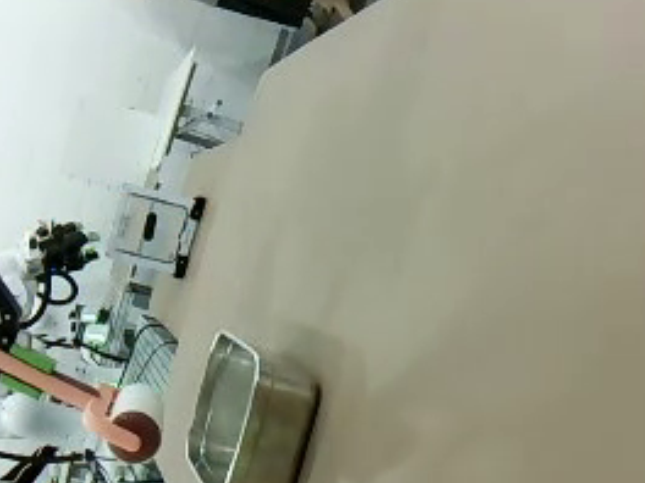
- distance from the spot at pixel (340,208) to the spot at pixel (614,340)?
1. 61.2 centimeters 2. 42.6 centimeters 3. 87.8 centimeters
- 2.
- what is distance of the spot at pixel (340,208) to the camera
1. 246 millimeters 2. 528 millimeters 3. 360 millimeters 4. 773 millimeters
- 4.
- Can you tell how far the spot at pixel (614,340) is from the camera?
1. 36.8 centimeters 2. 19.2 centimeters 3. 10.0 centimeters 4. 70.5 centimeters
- 1.
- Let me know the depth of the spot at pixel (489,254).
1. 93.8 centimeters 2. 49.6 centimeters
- 2.
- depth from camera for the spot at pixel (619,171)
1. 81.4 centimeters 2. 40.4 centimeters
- 2.
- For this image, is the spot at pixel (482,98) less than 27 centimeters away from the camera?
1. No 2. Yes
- 1.
